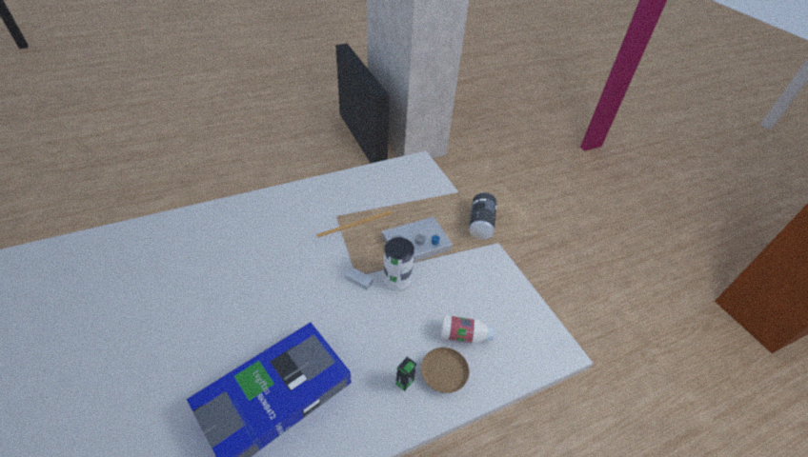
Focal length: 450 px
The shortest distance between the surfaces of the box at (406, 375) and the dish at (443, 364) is 1.6 centimeters.
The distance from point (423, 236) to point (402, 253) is 16.4 centimeters.
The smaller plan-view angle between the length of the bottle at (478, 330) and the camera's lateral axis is 8 deg.
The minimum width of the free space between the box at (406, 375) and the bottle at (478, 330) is 10.3 centimeters.
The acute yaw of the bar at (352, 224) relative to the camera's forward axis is 59 deg.
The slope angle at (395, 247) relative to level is 0 deg.
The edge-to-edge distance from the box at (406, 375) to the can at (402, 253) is 20.2 centimeters.
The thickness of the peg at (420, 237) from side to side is 2.6 centimeters.
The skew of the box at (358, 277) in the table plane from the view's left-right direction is 31 deg.
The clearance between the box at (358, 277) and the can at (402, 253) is 2.4 centimeters.
